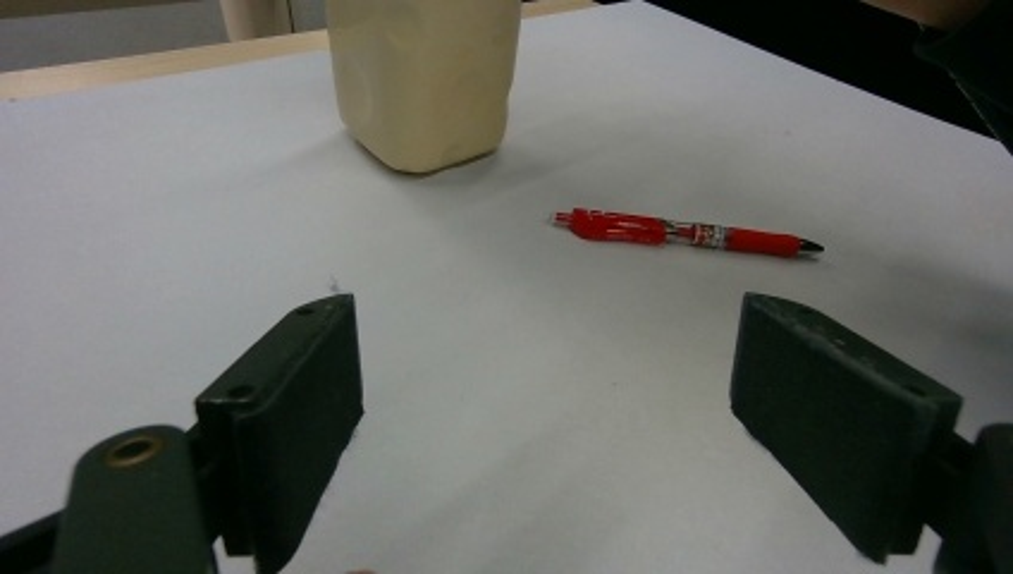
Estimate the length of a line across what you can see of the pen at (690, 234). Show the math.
Physical size ≈ 14.9 cm
Edge pixels: (552, 221), (823, 248)
Size in pixels = √((823 − 552)² + (248 − 221)²) = 272 px
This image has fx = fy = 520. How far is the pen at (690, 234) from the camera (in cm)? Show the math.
Distance from the camera = focal length × physical size ÷ size in pixels = 520 × 14.9 ÷ 272 = 28.5 cm
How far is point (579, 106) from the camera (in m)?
0.393
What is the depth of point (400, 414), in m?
0.188
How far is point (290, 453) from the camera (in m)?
0.070
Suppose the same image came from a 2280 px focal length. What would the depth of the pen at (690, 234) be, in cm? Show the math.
Distance from the camera = focal length × physical size ÷ size in pixels = 2280 × 14.9 ÷ 272 = 124.9 cm
